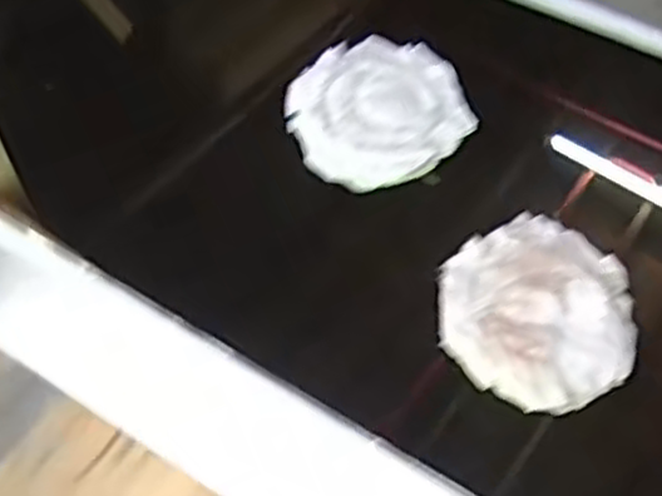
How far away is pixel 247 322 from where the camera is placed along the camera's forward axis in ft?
8.091

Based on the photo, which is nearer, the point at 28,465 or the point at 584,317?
the point at 584,317

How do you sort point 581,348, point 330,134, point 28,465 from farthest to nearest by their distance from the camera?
point 28,465
point 330,134
point 581,348

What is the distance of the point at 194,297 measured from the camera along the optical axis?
2455 mm

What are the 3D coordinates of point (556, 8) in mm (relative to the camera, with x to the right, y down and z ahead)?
(277, -295, 1060)

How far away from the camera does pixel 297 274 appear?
2494mm

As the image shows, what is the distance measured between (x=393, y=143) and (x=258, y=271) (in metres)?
1.602

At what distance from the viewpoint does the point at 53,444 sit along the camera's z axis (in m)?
1.403

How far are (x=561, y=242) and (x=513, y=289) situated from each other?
6.7 cm

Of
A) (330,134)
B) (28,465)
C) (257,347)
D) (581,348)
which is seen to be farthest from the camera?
(257,347)

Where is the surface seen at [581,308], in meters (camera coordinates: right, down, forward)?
(0.226, 0.055, 0.778)

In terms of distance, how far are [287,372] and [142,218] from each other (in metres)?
0.593

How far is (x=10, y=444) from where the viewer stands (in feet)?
4.581

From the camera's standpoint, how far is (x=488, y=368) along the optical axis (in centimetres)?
76.9

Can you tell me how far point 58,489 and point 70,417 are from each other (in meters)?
0.127

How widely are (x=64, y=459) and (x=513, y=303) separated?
874 millimetres

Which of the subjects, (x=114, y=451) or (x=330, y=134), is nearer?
(x=330, y=134)

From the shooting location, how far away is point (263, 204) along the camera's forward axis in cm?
249.3

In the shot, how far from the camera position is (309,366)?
2.478 metres

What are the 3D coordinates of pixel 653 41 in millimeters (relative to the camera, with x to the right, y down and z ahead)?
(378, -241, 1005)

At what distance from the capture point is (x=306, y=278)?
2.518m

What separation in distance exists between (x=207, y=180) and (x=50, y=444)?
3.800 feet
